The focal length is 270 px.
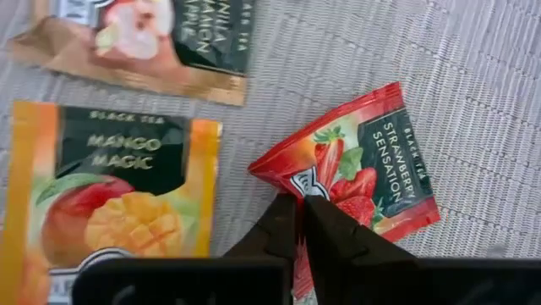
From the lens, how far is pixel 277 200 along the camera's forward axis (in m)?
0.095

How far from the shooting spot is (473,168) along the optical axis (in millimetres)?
140

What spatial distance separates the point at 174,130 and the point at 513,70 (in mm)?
176

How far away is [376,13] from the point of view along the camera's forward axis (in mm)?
129

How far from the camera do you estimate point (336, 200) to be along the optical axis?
11.7cm

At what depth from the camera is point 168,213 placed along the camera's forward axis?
10.4 cm

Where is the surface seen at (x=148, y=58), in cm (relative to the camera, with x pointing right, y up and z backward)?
(-4.9, 3.7, -10.6)

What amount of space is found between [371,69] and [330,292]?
0.100m

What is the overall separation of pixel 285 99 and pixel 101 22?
77 millimetres

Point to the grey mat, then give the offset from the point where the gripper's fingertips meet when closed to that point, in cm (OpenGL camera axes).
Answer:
[473,76], offset (9.4, 5.8, -3.1)

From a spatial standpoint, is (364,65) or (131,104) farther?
(364,65)

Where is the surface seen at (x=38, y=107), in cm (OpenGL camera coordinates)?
(-8.4, 1.7, -9.7)

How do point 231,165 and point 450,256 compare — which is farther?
point 450,256

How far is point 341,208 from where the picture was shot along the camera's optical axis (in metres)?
0.117

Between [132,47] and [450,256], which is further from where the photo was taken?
[450,256]

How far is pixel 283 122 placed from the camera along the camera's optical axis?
118mm

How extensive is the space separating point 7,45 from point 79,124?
36 millimetres

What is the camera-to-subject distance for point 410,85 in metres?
0.132
